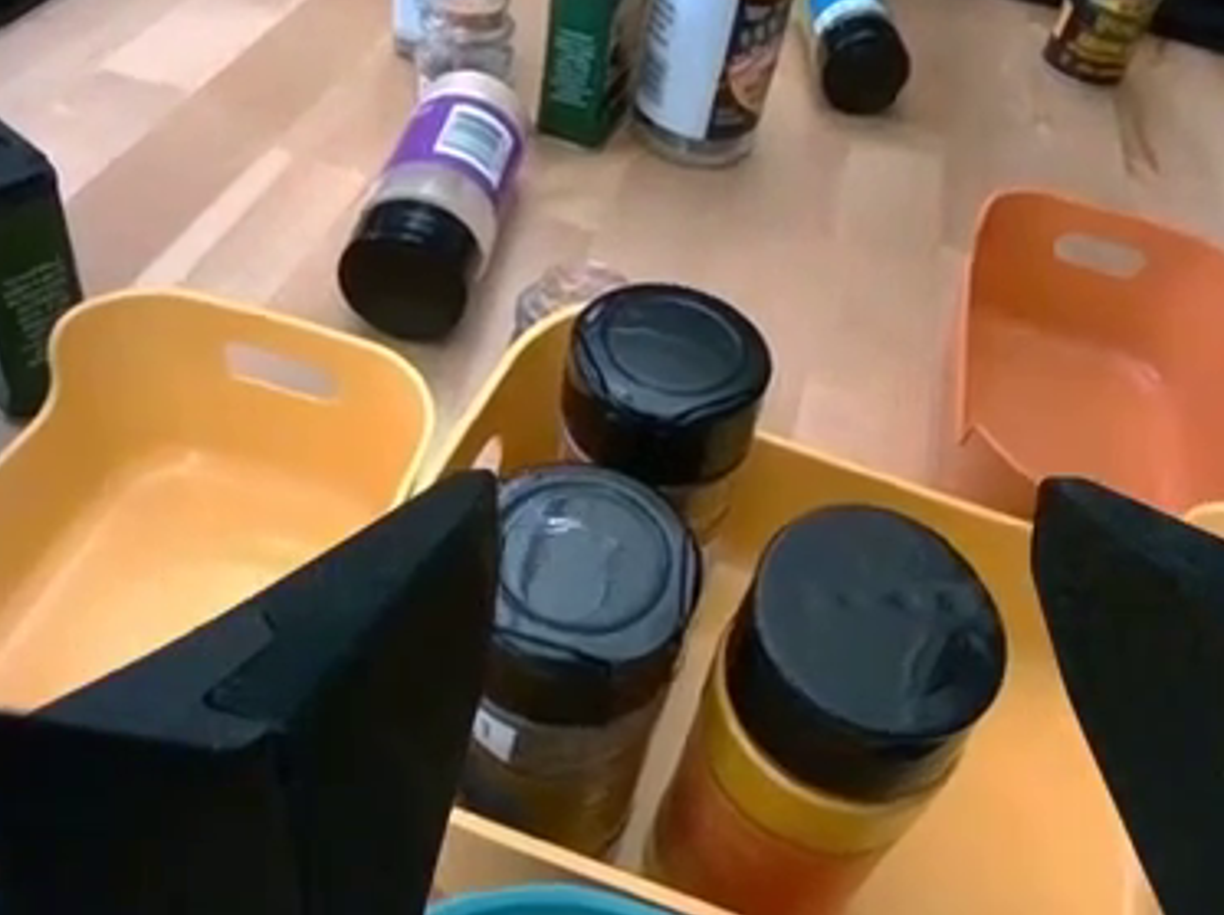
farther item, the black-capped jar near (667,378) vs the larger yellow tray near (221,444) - The larger yellow tray.
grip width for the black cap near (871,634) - 0.039 meters.
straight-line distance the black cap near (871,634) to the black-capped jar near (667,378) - 0.071 meters.
